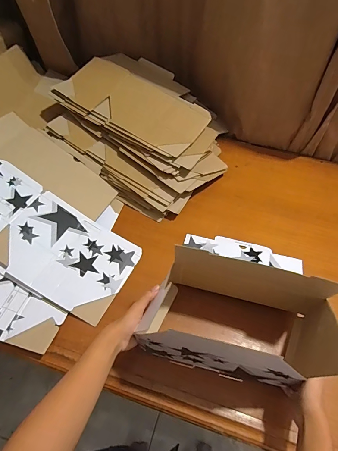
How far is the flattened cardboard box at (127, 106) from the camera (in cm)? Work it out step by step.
Edge pixels: (71, 76), (195, 140)
Physical size: about 37.8 cm
Size in the image = sqrt((195 - 71)^2 + (140 - 76)^2) = 140 px
Focal length: about 300 px
Distance from the camera = focal length * physical size / size in the image = 300 * 37.8 / 140 = 81.0 cm
